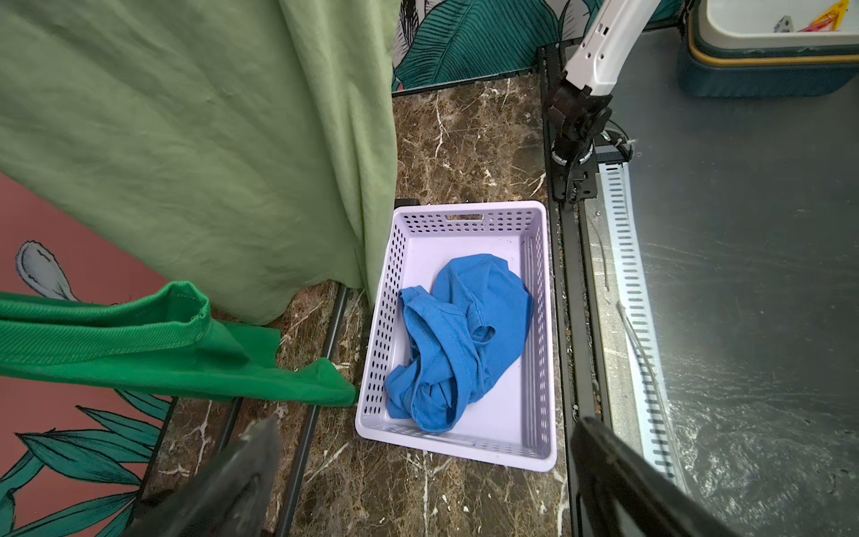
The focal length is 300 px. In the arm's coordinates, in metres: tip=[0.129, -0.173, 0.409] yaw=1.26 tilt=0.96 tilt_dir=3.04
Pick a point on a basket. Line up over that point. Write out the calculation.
Basket: at (502, 431)
Going straight down, the gripper lands at: (500, 421)
Gap right in the picture ≈ 0.002 m
Gap up in the picture ≈ -0.012 m
Picture right, in the arm's axes = (cos(yaw), sin(yaw)) = (cos(1.26), sin(1.26)) = (0.306, 0.952)
Picture up, in the arm's axes = (-sin(yaw), cos(yaw)) = (-0.952, 0.306)
Move = gap right * picture right + gap up * picture up = 0.002 * (0.306, 0.952) + (-0.012) * (-0.952, 0.306) = (0.012, -0.002) m
Goal = tip + move = (0.129, -0.173) + (0.012, -0.002) = (0.141, -0.175) m
Distance to move = sqrt(0.012^2 + (-0.002)^2) = 0.012 m
Lined up already (within 0.02 m)? 0.012 < 0.02, so yes
